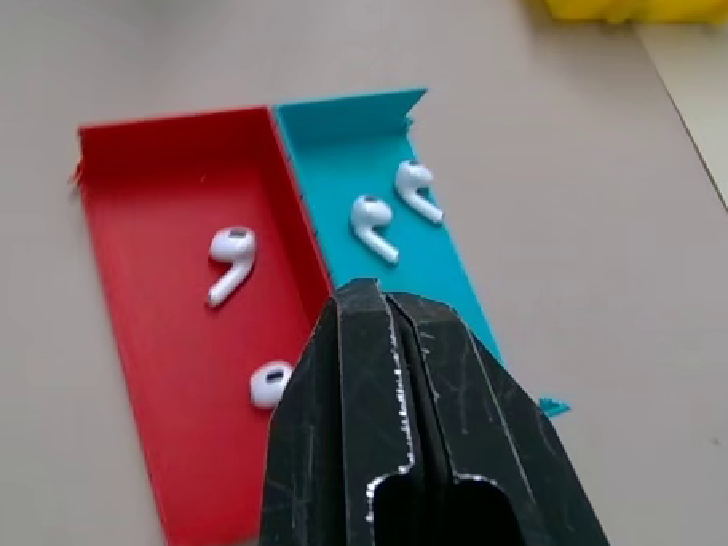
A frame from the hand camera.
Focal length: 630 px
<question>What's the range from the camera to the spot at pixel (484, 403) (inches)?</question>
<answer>2.6in</answer>
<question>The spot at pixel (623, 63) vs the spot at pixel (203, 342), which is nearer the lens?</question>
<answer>The spot at pixel (203, 342)</answer>
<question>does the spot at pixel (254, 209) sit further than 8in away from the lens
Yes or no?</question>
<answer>Yes</answer>
